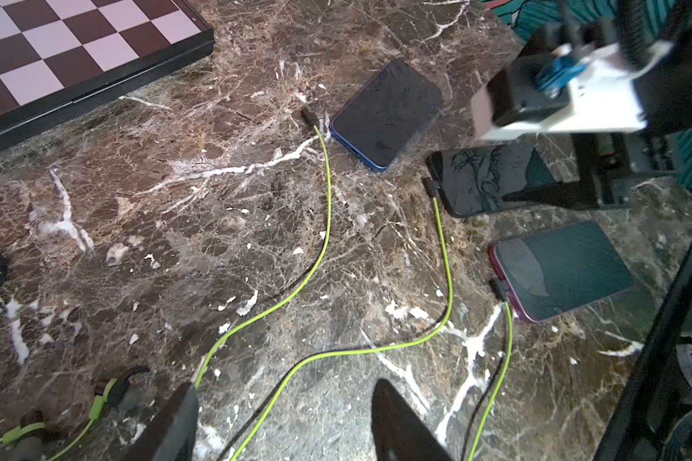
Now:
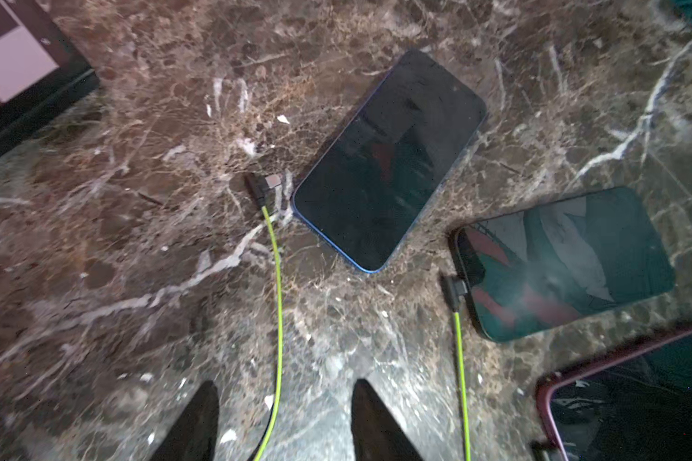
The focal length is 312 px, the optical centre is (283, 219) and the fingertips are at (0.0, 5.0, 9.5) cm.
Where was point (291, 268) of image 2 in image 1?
[332, 163]
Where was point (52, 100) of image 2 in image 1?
[197, 49]
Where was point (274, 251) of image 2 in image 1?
[323, 152]
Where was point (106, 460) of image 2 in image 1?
[220, 254]
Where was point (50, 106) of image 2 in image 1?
[195, 52]
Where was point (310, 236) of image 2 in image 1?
[342, 148]
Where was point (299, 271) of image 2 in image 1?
[337, 166]
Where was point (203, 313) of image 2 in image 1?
[278, 181]
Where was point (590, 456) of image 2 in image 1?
[525, 286]
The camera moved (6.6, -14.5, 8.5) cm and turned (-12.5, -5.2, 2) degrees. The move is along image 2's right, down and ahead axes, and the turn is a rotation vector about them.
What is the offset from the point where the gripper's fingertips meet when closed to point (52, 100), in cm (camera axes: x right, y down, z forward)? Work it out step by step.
Same point in image 1: (197, 49)
Lens distortion: small
Without the rotation = (197, 49) rotated by (12.5, 5.2, -2) degrees = (208, -44)
Parallax in x = 208 - 52 = 156 px
Pixels from centre = 208 - 283 = -75 px
Depth = (focal length * move right - pixels from centre * move ahead) / parallax = (312 * 6.6 - (-75) * 8.5) / 156 = (2059.2 - (-637.5)) / 156 = 2696.7 / 156 = 17.3 cm
Right of the camera ~ -12.9 cm
Down from the camera ~ -6.2 cm
Offset = (right, down, depth) - fingertips = (-12.9, -6.2, 17.3) - (0.0, 5.0, 9.5) = (-12.9, -11.2, 7.8) cm
Would closing now pinch that exact spot? no
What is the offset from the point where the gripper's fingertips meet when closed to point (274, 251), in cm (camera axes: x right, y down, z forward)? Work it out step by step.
Same point in image 1: (323, 152)
Lens distortion: small
Without the rotation = (323, 152) rotated by (12.5, 5.2, -2) degrees = (353, 72)
Parallax in y = 72 - 251 = -179 px
Pixels from centre = 72 - 219 = -147 px
Depth = (focal length * move down - pixels from centre * move ahead) / parallax = (312 * (-14.5) - (-147) * 8.5) / (-179) = (-4524 - (-1249.5)) / (-179) = -3274.5 / (-179) = 18.3 cm
Right of the camera ~ -0.5 cm
Down from the camera ~ 1.7 cm
Offset = (right, down, depth) - fingertips = (-0.5, 1.7, 18.3) - (0.0, 5.0, 9.5) = (-0.5, -3.3, 8.8) cm
Would closing now pinch that exact spot? no
